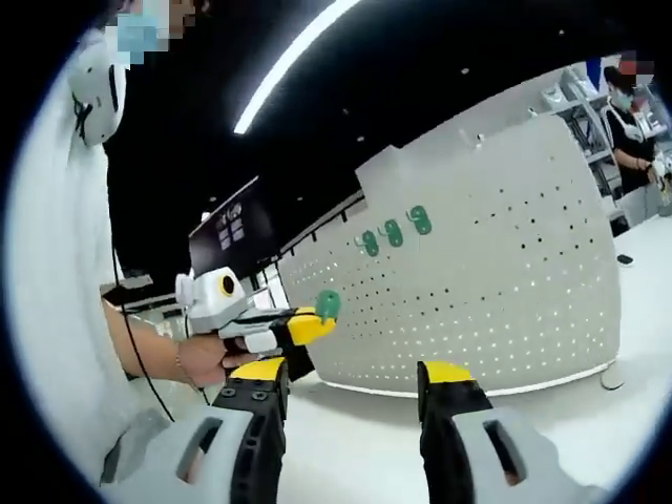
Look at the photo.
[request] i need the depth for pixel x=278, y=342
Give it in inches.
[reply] Maybe 8.3 inches.
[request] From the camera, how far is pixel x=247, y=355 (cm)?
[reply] Depth: 23.1 centimeters.
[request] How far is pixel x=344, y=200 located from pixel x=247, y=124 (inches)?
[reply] Around 100.2 inches.
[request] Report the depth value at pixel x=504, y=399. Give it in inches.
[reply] About 9.1 inches from the camera.
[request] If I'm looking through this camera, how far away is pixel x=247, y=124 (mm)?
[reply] I'd say 1569 millimeters.
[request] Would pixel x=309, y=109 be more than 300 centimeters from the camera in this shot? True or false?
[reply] false
